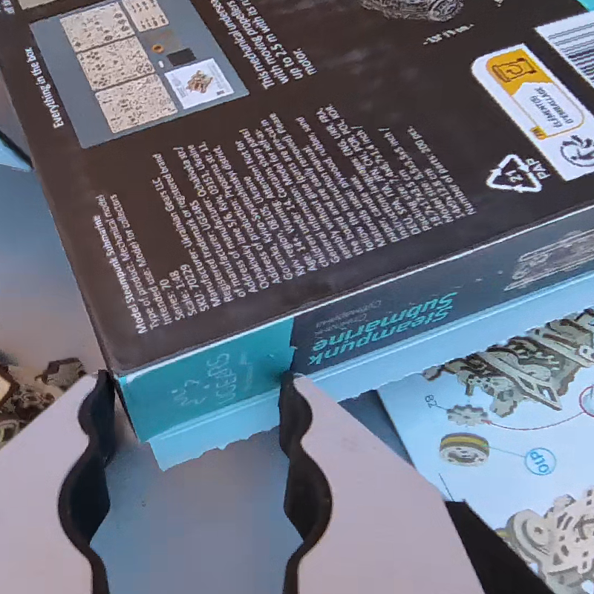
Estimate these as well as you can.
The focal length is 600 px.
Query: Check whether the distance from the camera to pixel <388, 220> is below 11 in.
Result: Yes.
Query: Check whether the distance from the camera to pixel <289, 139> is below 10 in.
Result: Yes.
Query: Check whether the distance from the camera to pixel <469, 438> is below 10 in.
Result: Yes.
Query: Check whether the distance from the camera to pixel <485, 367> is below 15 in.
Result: Yes.
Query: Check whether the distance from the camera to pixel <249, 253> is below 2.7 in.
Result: No.
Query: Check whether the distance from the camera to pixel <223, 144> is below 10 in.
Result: Yes.
